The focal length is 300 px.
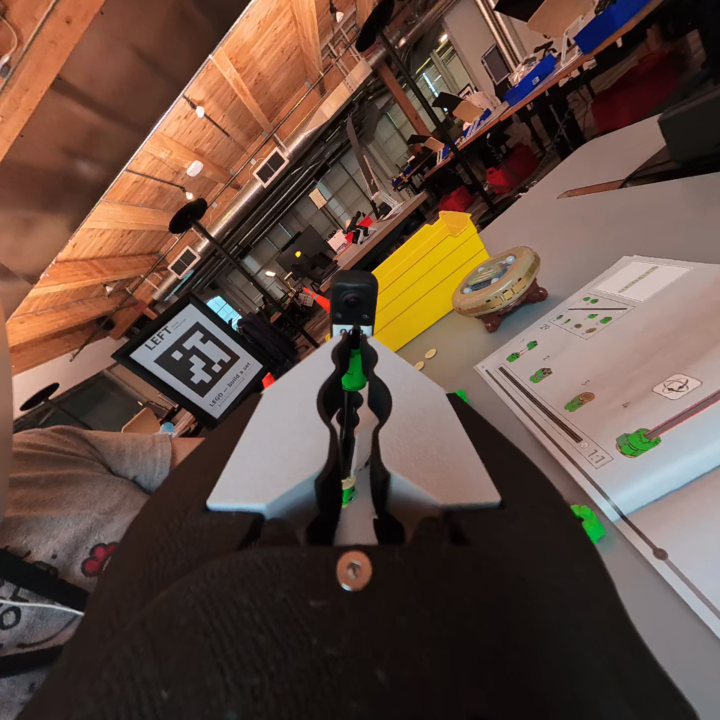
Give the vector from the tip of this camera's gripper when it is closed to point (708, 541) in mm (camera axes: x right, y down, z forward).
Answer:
(151, 91, -24)

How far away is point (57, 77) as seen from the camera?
7.000ft

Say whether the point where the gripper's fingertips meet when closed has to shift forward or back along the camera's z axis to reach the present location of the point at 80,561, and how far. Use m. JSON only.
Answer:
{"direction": "forward", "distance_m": 0.136}

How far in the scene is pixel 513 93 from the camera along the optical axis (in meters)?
2.257

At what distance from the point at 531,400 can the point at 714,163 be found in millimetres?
325

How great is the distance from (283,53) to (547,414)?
6.580m

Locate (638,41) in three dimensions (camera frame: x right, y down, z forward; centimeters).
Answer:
(135.5, -155.5, 147.2)

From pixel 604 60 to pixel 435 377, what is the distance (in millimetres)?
2309

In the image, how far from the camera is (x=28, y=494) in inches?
12.16

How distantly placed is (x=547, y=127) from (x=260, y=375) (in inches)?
126.41

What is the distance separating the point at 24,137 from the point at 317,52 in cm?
413.7

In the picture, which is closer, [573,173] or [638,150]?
[638,150]

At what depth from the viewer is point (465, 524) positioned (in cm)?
6.0

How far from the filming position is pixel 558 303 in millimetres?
315

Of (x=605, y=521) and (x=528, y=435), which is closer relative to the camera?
(x=605, y=521)

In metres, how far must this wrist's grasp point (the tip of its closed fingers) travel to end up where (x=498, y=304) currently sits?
0.233

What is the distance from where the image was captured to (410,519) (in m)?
0.070

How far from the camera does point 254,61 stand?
429.6 cm

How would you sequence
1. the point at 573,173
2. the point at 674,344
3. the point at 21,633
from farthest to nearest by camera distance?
1. the point at 573,173
2. the point at 21,633
3. the point at 674,344

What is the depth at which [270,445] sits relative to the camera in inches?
3.05

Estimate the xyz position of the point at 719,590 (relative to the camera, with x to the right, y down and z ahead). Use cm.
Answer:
(14.2, 9.1, 11.9)

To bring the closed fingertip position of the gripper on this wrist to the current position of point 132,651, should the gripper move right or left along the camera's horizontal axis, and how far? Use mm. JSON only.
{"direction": "left", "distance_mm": 30}

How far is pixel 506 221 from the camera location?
2.012 ft

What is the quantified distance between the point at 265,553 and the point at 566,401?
9.43 inches

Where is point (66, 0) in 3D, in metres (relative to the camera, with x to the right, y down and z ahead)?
(-1.911, -2.346, 1.970)

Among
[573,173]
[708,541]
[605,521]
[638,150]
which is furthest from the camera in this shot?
[573,173]
